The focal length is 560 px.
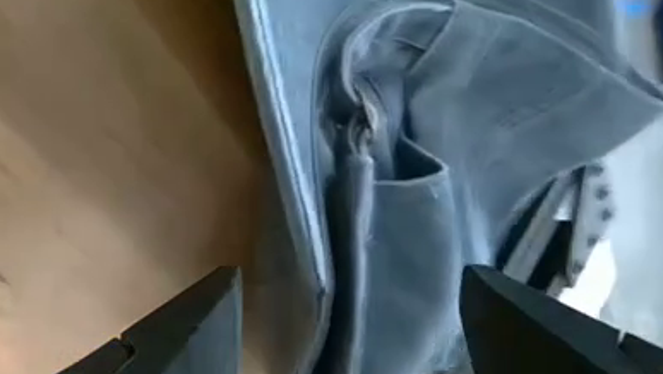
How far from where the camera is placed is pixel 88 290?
144 mm

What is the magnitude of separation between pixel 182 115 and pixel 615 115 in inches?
6.79

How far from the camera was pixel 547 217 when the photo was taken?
28.7cm

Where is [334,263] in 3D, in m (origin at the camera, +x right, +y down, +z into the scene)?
(0.001, 0.019, 0.142)

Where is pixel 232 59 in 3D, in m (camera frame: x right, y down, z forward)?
(-0.030, -0.038, 0.164)

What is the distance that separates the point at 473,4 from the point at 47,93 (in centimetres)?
13.2

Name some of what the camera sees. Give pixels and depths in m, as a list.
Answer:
- grey hat [436, 139]: 0.204 m

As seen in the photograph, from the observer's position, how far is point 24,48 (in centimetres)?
12.3

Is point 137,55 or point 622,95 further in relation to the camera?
point 622,95

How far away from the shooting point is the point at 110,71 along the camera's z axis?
0.138m

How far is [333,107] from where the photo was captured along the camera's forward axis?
6.25 inches

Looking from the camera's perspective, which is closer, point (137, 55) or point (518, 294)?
point (518, 294)

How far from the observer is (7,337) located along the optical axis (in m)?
0.131

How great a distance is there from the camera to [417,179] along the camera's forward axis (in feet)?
0.594

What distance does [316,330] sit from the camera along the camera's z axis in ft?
0.431

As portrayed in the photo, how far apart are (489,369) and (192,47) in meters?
0.113

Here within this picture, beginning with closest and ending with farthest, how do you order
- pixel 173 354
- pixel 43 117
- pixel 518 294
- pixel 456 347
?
pixel 173 354 < pixel 518 294 < pixel 43 117 < pixel 456 347

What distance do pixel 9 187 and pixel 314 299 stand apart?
2.99 inches
